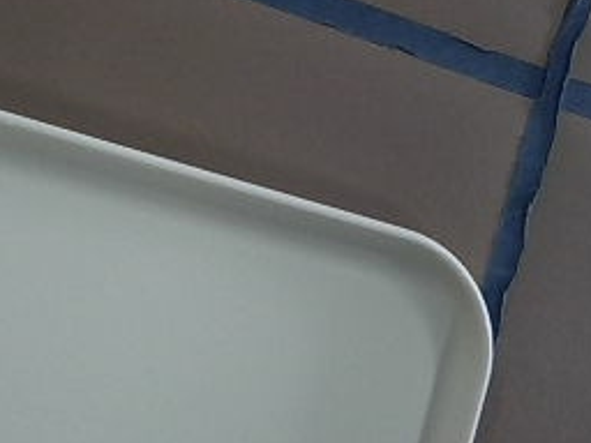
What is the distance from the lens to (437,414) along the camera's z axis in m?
0.31

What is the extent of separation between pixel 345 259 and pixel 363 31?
0.07 meters

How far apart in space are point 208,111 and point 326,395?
0.280 feet

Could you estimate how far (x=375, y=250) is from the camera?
0.989 ft

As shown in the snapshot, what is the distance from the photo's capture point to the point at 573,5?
12.51 inches

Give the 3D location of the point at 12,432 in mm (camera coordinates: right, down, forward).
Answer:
(-73, 54, 286)

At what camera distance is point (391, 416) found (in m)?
0.31

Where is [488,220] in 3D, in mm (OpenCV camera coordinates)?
(57, 0, 315)

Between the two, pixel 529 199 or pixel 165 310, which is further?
pixel 529 199

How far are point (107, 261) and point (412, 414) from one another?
0.314 feet

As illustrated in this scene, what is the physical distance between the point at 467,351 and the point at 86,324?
10.6 centimetres

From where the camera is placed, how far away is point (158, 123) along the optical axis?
29.2 cm

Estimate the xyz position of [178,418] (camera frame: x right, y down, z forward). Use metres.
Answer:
(-0.031, 0.053, 0.295)

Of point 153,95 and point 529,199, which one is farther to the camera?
point 529,199

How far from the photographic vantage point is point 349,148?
30.5 centimetres

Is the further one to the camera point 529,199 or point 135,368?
point 529,199

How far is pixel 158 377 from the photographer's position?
29.3cm

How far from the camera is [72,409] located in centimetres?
28.9

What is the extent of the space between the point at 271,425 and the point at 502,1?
5.49 inches

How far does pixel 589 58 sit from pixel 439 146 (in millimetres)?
56

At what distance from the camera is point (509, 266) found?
31.8 cm
